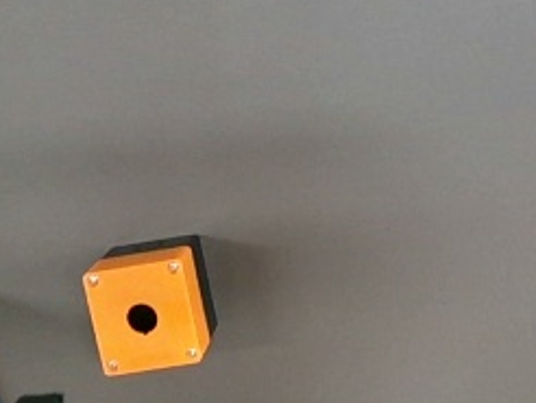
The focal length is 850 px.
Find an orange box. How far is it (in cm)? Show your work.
Position in the image: (151, 303)
Opposite edges: (138, 245), (163, 367)
Size in pixels = √((163 - 138)² + (367 - 245)²) = 125 px
Physical size ≈ 9.0 cm
Distance from the camera = focal length · physical size / size in pixels = 850 · 9.0 / 125 = 61.2 cm
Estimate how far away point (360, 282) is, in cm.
65.9
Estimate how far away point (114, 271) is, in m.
0.593
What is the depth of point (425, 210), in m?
0.650
